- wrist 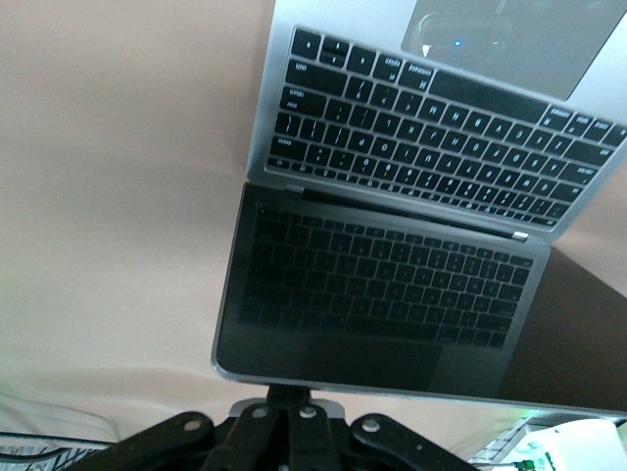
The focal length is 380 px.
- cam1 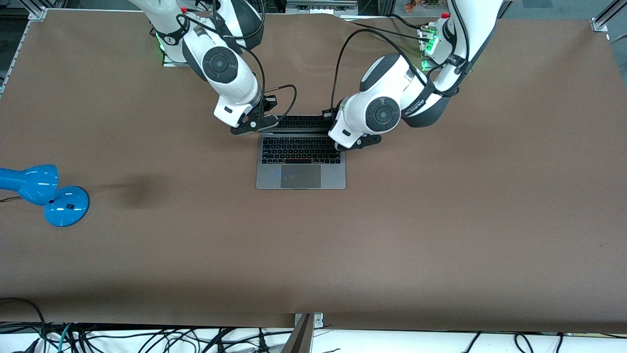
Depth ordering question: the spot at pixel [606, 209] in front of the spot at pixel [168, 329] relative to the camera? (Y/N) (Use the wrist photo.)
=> Y
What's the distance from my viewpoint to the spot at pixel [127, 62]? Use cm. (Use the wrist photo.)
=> ~25.0 cm
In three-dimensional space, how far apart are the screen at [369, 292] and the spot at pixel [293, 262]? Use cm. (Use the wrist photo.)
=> ~5.1 cm
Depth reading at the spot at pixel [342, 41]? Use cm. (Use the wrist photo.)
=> ~24.5 cm
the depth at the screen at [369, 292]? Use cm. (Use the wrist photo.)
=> ~23.1 cm
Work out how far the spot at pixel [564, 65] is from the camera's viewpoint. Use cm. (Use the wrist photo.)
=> ~26.5 cm
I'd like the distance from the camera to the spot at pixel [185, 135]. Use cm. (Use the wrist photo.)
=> ~28.3 cm
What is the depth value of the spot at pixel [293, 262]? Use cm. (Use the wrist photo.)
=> ~23.8 cm
